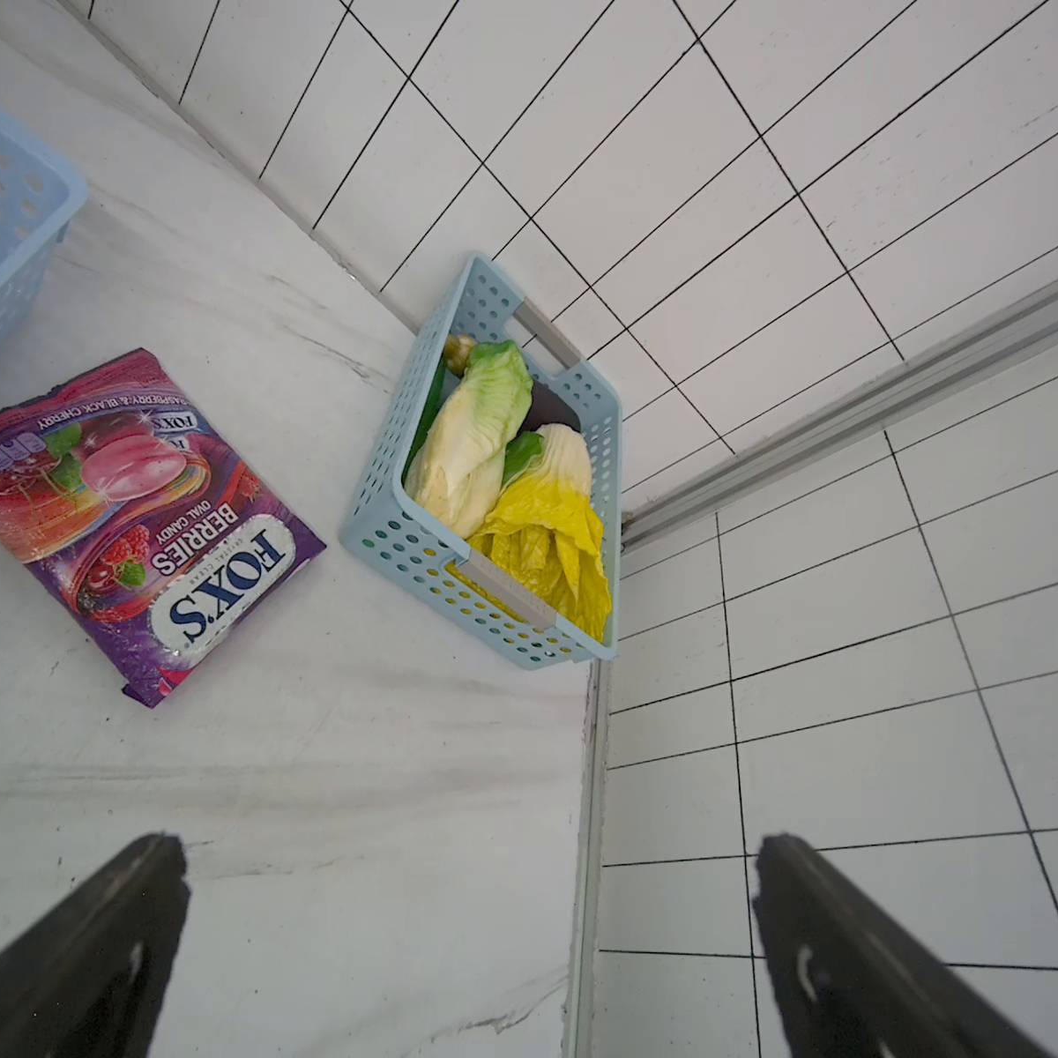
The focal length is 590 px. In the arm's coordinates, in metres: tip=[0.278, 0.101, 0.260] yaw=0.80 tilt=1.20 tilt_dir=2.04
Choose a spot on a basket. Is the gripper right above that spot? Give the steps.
Basket: pixel (391, 531)
Where the gripper would land: (95, 934)
Offset right in the image ~ 0.089 m
Offset up in the image ~ 0.206 m
Image right, in the arm's axes = (cos(yaw), sin(yaw)) = (cos(0.80), sin(0.80)) = (0.697, 0.717)
Image up, in the arm's axes = (-sin(yaw), cos(yaw)) = (-0.717, 0.697)
Move = offset right * image right + offset up * image up = 0.089 * (0.697, 0.717) + 0.206 * (-0.717, 0.697) = (-0.086, 0.207) m
Target = tip + move = (0.278, 0.101) + (-0.086, 0.207) = (0.192, 0.308) m
Distance to move = sqrt((-0.086)**2 + 0.207**2) = 0.224 m
Lined up (within 0.02 m)? 0.224 >= 0.02, so no
